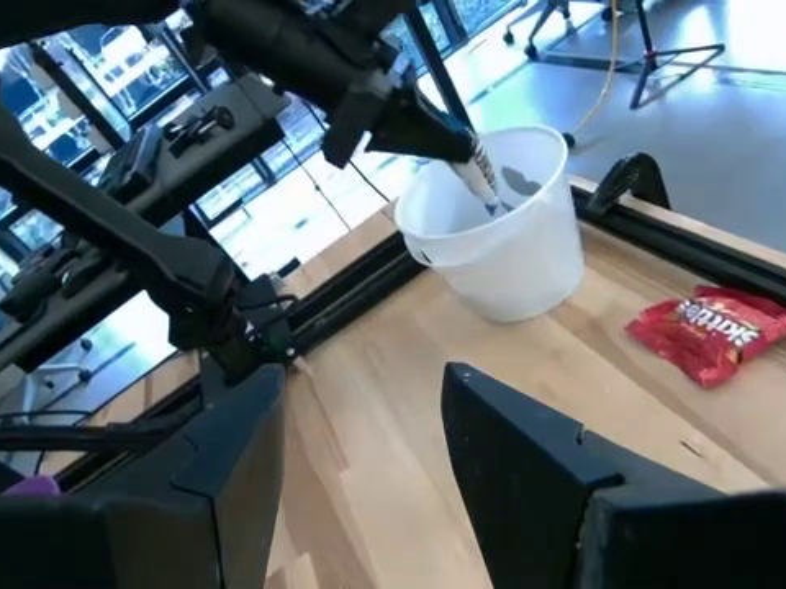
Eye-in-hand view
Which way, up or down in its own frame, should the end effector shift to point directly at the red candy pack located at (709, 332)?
down

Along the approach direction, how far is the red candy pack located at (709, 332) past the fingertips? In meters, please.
0.216

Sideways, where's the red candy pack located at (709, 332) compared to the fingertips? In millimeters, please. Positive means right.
+241

